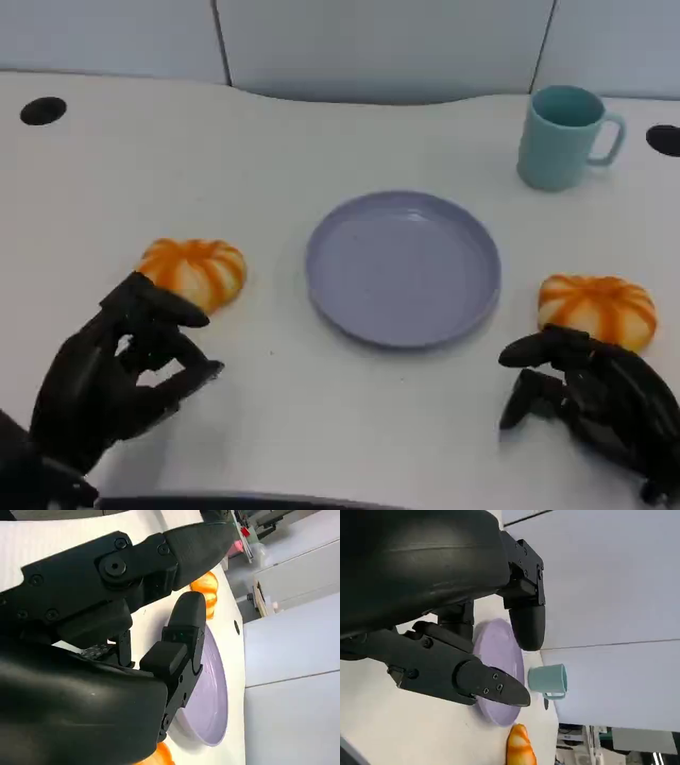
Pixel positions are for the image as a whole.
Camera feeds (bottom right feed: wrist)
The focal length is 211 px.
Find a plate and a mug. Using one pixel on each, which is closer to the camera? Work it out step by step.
Plate: at (500, 643), depth ~ 45.5 cm
Mug: at (548, 678), depth ~ 57.9 cm
Depths: 45.5 < 57.9
Answer: plate
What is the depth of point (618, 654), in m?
0.649
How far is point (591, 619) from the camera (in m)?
0.623
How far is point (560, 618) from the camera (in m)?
0.659
